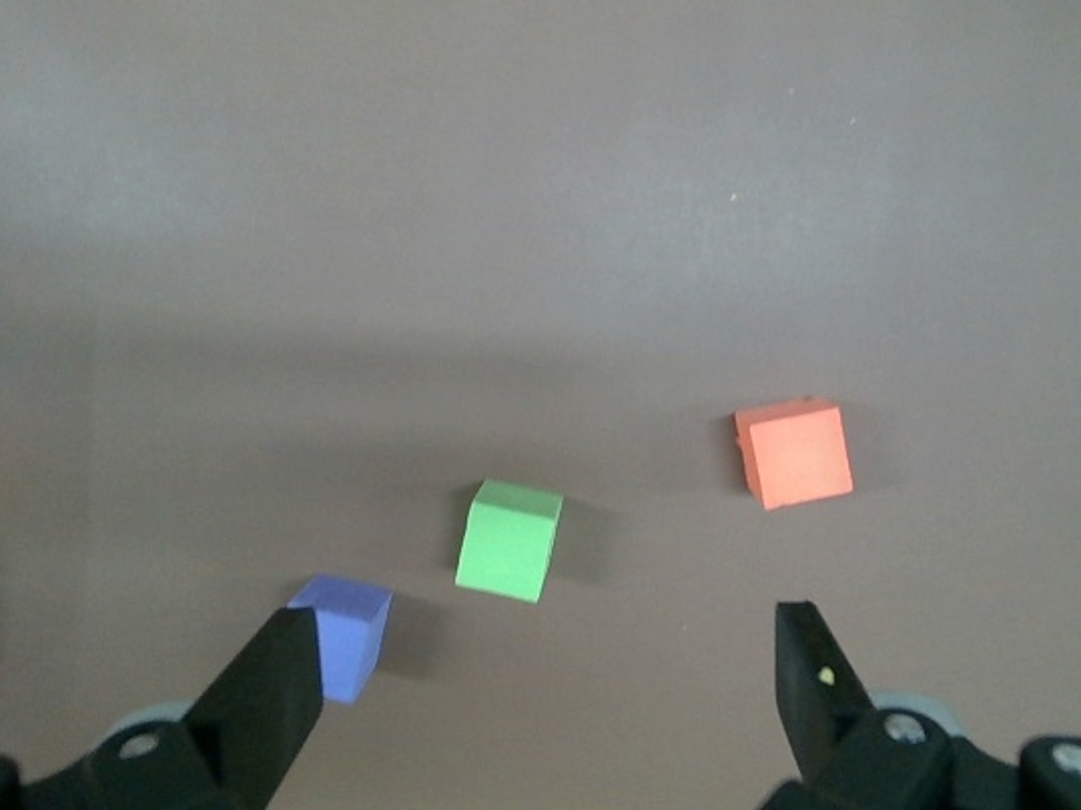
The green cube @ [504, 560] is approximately 2 in in width.
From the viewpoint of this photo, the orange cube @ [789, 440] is 20 in away.
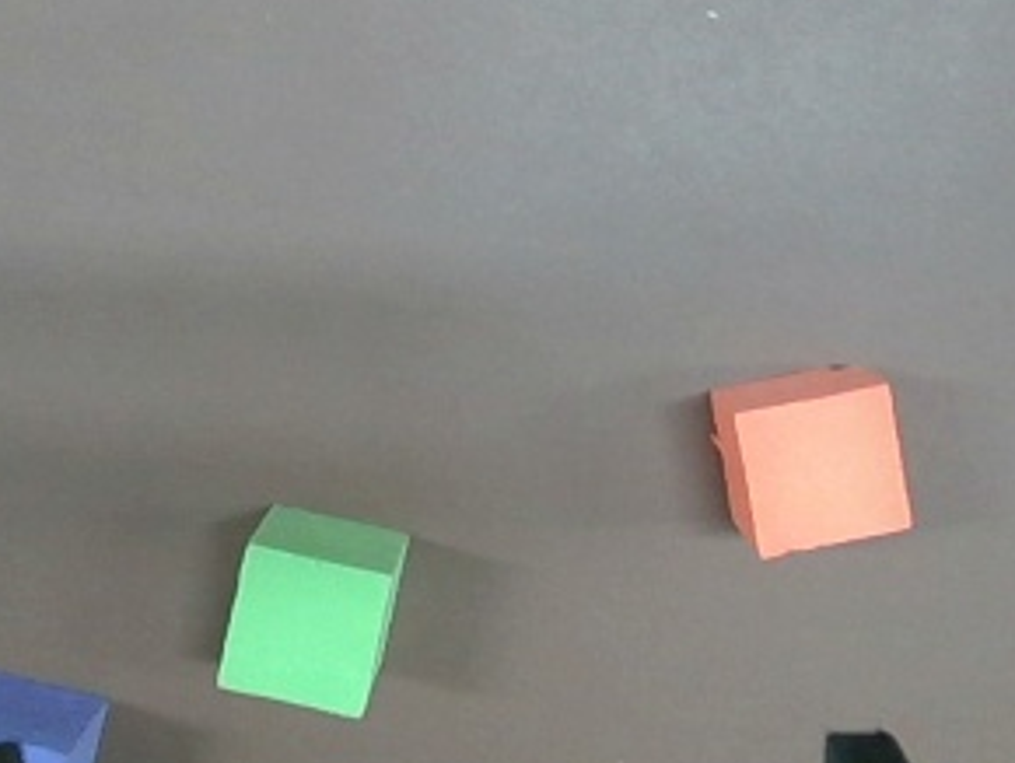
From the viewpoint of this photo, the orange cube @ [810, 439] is 20 in away.
